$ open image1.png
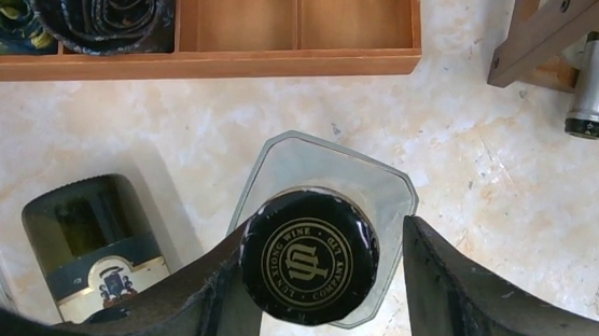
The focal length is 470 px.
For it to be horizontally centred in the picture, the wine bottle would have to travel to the right.
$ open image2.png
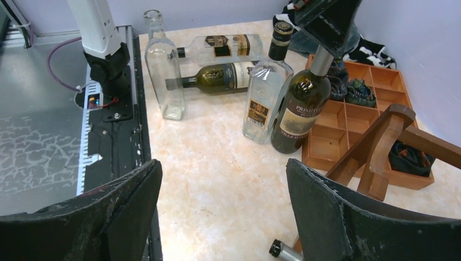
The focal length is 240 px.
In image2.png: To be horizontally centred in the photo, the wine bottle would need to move left.
